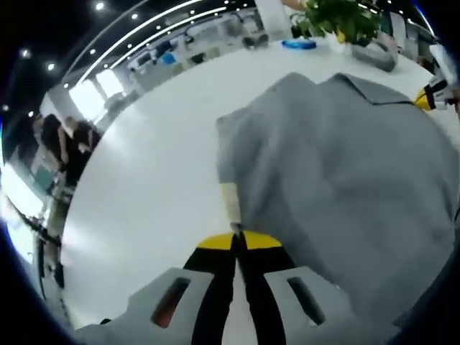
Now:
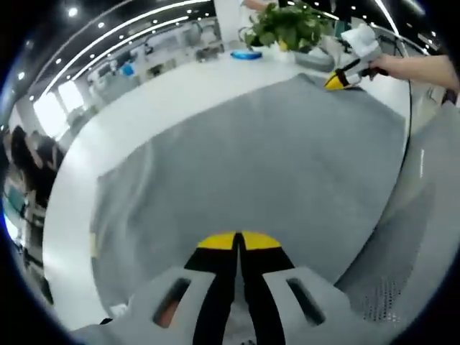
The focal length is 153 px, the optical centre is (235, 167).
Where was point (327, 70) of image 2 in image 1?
[387, 69]
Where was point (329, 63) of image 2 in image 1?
[388, 61]
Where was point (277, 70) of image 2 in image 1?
[337, 62]
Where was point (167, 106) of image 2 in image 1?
[218, 93]
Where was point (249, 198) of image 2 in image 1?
[341, 232]
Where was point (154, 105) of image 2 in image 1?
[202, 91]
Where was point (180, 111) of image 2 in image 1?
[237, 99]
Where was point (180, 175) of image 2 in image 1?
[247, 188]
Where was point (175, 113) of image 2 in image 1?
[230, 102]
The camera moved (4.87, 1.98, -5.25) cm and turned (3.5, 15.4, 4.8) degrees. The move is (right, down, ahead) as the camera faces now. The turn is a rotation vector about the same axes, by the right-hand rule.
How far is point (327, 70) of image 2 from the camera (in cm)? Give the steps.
Same point in image 1: (387, 69)
Lens distortion: too large to triangulate
Depth ~ 40.3 cm
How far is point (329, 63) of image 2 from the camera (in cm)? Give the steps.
Same point in image 1: (388, 61)
Lens distortion: too large to triangulate
Depth ~ 37.8 cm
